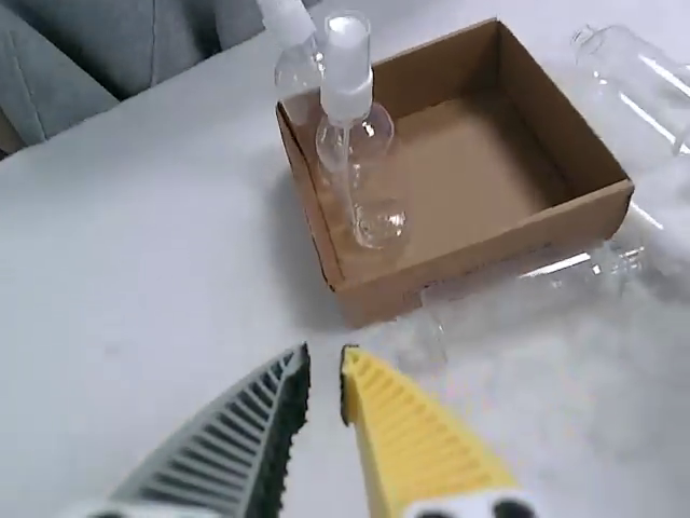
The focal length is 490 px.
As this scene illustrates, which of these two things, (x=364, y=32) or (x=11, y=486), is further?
(x=11, y=486)

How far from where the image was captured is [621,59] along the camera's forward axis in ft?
1.08

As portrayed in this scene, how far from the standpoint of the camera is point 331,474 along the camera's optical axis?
254 millimetres

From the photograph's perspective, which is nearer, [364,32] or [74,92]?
[364,32]

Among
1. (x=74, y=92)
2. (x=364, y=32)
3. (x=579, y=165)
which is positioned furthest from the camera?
(x=74, y=92)

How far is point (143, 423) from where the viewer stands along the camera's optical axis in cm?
29.5

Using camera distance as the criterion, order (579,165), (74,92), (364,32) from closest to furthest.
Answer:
(364,32) → (579,165) → (74,92)

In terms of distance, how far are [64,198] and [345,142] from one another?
284 mm

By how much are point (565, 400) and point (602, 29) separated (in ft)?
0.88

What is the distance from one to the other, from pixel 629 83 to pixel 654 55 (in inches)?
1.23

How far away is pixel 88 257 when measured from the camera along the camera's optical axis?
371 millimetres

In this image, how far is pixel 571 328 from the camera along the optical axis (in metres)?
0.26

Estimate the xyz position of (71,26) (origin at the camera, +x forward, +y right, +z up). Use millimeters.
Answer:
(413, -234, 198)

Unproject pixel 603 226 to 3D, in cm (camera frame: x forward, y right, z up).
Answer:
(27.3, 14.3, 1.9)

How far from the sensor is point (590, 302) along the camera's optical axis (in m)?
0.26

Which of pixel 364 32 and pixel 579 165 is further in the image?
pixel 579 165

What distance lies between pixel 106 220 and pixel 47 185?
0.287ft

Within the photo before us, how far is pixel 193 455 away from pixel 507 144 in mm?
303

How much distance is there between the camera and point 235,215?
1.160 feet

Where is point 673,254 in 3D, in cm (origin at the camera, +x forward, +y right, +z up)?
(26.3, 17.6, 0.3)

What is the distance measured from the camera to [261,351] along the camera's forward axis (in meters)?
0.30

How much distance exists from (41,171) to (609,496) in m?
0.48

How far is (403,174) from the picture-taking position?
0.34 meters
